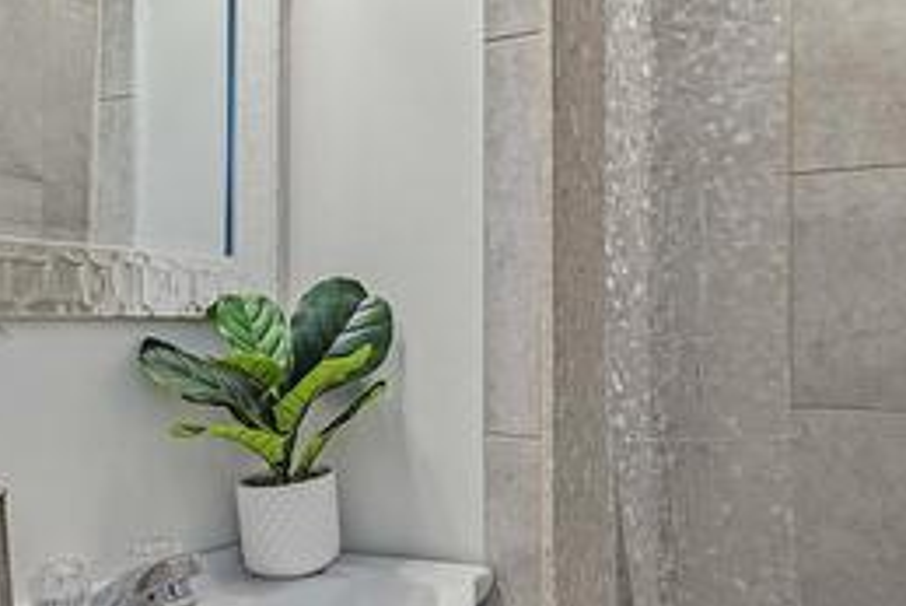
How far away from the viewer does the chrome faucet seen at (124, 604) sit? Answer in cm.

I'd estimate 86.2 centimetres.

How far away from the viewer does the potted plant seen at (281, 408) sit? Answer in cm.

I'd estimate 98.6 centimetres.

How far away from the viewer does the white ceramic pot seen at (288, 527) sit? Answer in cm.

I'd estimate 99.7 centimetres.

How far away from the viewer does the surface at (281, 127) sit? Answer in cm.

I'd estimate 113.7 centimetres.

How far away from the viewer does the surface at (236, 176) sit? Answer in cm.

I'd estimate 108.7 centimetres.

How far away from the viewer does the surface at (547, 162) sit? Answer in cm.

I'd estimate 98.7 centimetres.

